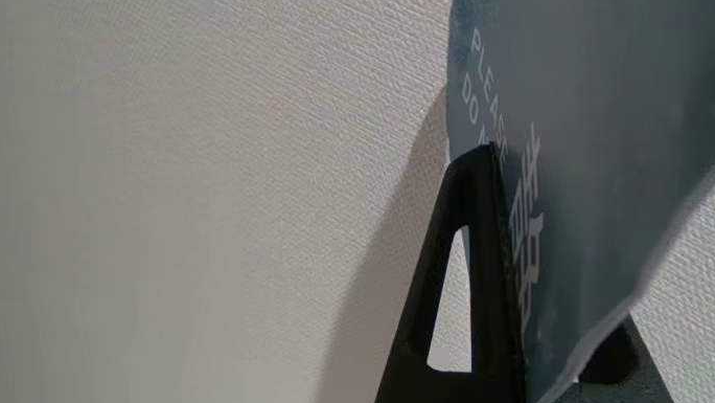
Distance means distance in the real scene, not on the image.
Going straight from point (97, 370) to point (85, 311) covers 43 mm.
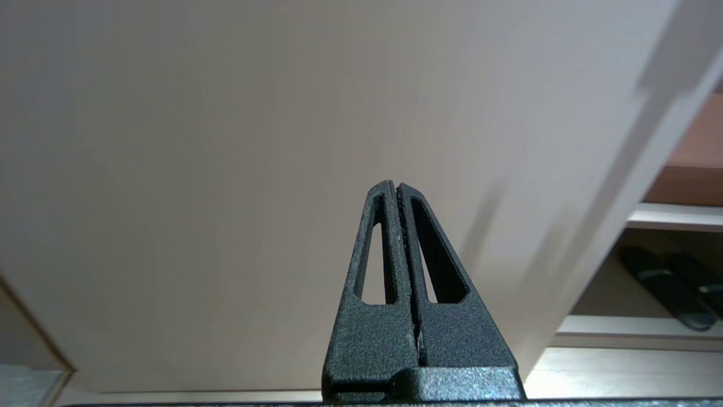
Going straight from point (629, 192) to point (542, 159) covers 158 mm.
